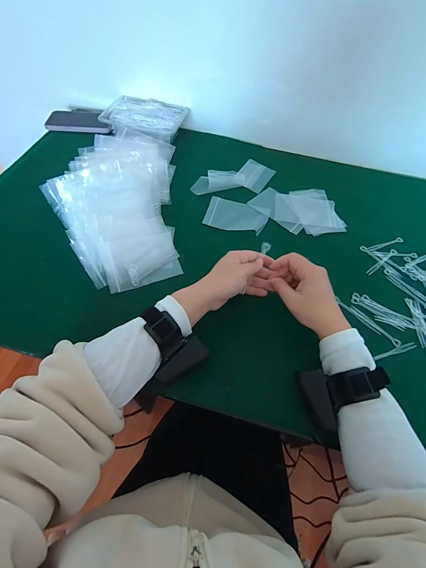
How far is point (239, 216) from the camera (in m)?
0.543
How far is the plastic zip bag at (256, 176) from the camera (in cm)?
62.0
